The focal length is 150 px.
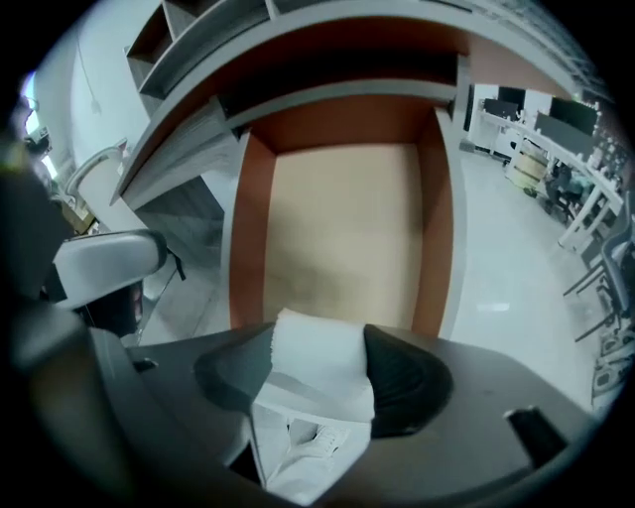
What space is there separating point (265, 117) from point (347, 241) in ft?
0.478

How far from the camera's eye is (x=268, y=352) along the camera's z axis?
83mm

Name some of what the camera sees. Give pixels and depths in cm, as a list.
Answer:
- small white box [315,369]: 8.0 cm
- drawer [346,217]: 14.8 cm

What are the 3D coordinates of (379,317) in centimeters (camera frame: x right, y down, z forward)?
(6.0, 6.8, 13.5)

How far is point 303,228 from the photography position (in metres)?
0.161

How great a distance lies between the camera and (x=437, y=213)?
99 mm

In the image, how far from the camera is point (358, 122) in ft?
0.377

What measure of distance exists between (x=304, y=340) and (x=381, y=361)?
4.9 cm

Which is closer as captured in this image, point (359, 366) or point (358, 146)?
point (359, 366)

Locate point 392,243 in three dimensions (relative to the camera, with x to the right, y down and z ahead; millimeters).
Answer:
(70, -5, 135)

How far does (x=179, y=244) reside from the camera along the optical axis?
1.800 feet

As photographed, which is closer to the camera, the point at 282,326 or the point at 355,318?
the point at 282,326

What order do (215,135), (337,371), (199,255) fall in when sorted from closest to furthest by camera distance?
(337,371)
(215,135)
(199,255)

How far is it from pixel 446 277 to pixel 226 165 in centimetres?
24.0

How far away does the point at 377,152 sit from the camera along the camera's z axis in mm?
140

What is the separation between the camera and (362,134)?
13.1 centimetres

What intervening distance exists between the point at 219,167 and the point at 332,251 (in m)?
0.174

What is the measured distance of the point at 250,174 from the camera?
138 mm
